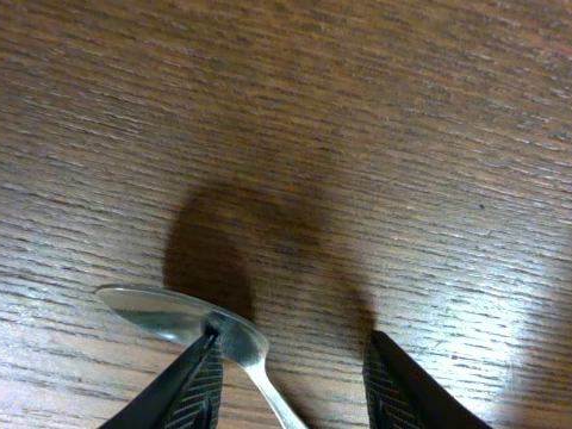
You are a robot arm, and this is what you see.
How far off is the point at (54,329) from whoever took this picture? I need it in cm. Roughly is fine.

10 cm

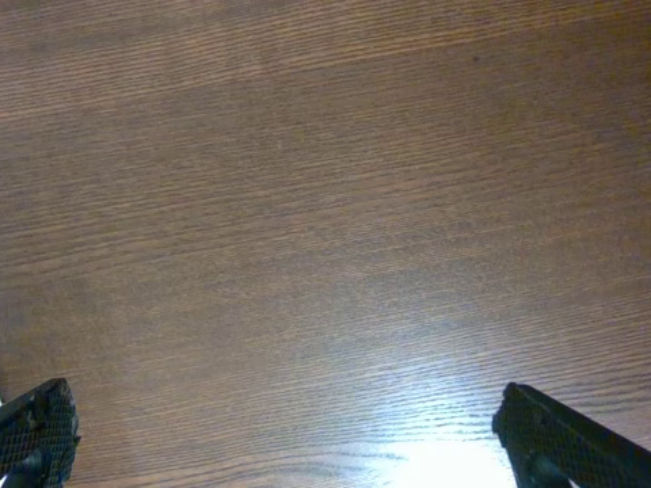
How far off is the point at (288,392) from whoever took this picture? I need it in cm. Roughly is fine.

30 cm

